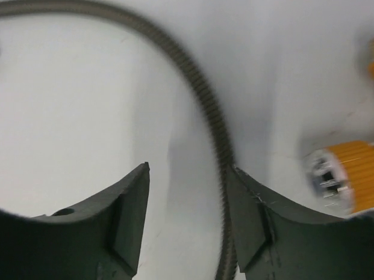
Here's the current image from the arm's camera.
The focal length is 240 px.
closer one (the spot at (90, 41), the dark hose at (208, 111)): the dark hose at (208, 111)
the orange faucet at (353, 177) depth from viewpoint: 11.9 cm
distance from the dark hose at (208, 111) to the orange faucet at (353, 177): 9.9 cm
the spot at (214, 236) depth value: 18.1 cm
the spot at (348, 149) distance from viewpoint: 13.0 cm
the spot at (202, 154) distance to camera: 18.2 cm
